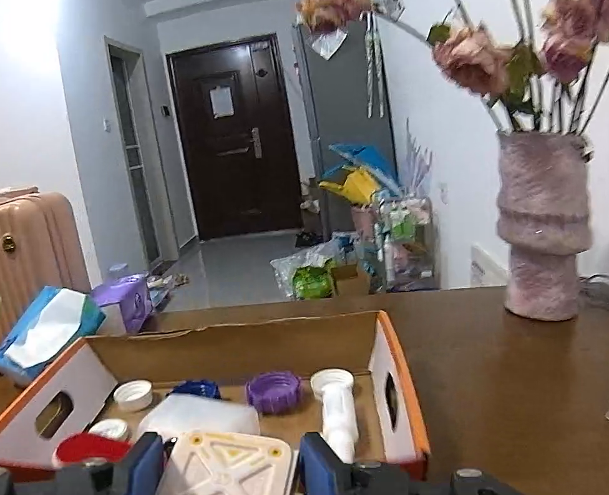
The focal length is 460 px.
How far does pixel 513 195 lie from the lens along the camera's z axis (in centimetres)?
54.5

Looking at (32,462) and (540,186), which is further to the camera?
(540,186)

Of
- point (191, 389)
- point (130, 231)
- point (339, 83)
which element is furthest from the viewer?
point (130, 231)

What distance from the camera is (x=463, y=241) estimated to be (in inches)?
66.60

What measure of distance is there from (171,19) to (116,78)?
1.41 metres

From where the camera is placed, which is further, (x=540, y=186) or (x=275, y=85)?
(x=275, y=85)

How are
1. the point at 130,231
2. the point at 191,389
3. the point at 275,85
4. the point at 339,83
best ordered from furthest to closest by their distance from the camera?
the point at 275,85, the point at 130,231, the point at 339,83, the point at 191,389

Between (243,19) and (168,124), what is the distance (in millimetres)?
1387

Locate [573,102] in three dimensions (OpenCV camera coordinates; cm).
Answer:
(32.3, -18.5, 46.9)

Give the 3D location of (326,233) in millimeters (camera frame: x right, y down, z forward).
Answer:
(160, -105, 3358)

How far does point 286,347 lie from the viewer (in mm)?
462

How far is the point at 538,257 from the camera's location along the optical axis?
1.787 feet

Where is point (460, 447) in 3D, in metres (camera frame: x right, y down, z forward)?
(0.134, 0.157, 0.341)

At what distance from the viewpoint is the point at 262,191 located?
4927 mm

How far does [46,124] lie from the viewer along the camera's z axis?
2.59 meters

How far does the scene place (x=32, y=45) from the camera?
246.9cm

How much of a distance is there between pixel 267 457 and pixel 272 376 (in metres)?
0.34

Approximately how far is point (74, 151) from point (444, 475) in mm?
2905

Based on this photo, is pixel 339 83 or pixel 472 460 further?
pixel 339 83

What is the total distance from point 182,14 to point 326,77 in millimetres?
2455

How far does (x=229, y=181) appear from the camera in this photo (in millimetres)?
4904

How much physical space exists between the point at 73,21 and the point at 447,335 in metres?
3.29

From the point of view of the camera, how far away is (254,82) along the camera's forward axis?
466.0 cm
